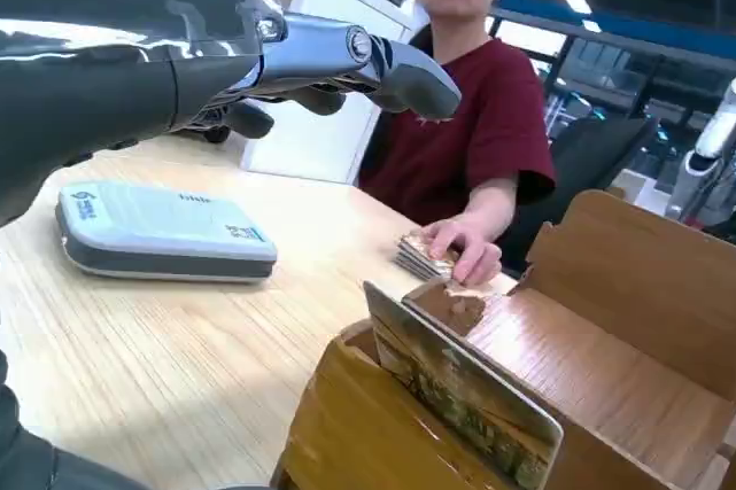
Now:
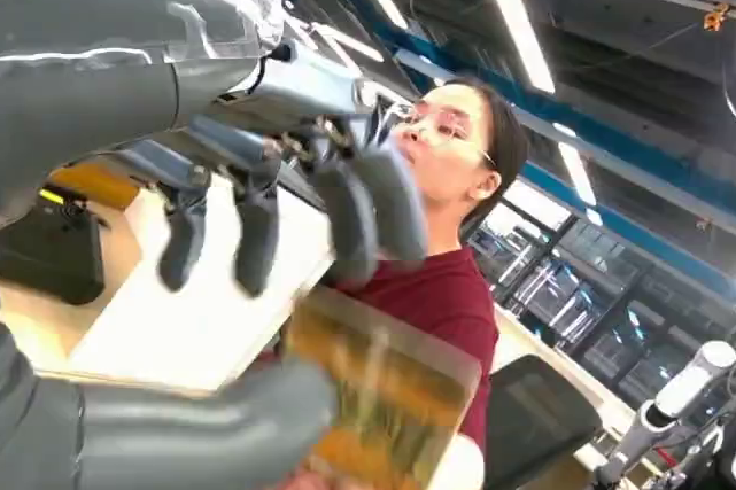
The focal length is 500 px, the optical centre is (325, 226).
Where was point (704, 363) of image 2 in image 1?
[734, 98]
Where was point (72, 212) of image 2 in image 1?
hidden
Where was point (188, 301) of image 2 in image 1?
hidden
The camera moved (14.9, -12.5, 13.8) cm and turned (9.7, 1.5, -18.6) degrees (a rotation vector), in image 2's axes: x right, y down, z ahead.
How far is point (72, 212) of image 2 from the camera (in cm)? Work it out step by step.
Match in image 1: hidden, so can't triangulate
Estimated depth ≈ 63.5 cm
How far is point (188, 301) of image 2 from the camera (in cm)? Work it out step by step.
Match in image 1: hidden, so can't triangulate
Estimated depth ≈ 52.0 cm
